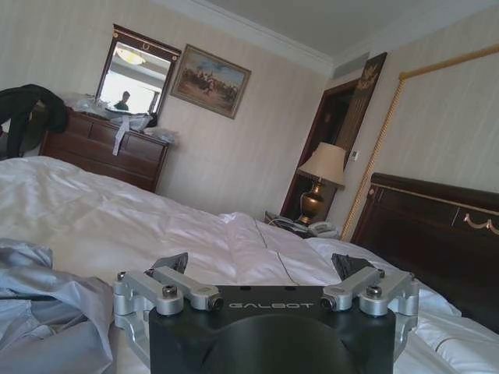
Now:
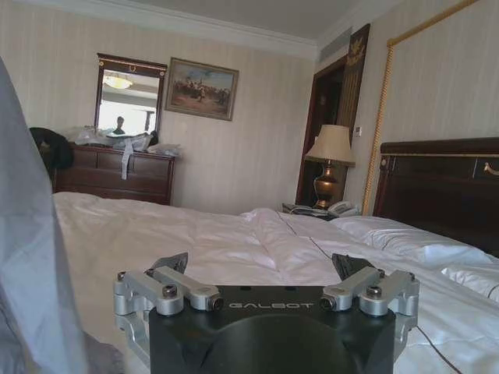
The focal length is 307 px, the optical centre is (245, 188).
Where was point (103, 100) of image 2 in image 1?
[111, 72]
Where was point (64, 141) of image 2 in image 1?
[61, 104]
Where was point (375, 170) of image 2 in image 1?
[362, 197]
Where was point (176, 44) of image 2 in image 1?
[195, 31]
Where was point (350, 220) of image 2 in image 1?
[326, 242]
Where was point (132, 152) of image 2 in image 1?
[128, 130]
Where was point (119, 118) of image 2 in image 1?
[125, 92]
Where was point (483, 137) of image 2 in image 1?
[470, 188]
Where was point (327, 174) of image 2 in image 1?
[316, 191]
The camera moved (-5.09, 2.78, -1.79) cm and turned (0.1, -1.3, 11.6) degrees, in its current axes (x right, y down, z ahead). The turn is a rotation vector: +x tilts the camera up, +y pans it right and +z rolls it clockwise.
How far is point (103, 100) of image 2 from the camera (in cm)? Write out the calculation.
Same point in image 1: (111, 72)
Lens distortion: small
Without the rotation = (111, 72) rotated by (-0.1, 1.3, -11.6) degrees = (99, 102)
Shift in x = 99 - 103 = -4 px, too small to triangulate
Depth ≈ 343.7 cm
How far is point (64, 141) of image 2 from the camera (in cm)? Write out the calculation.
Same point in image 1: (61, 104)
Lens distortion: small
Without the rotation = (61, 104) rotated by (-0.1, 1.3, -11.6) degrees = (58, 143)
Shift in x = 58 - 64 = -6 px, too small to triangulate
Depth ≈ 296.7 cm
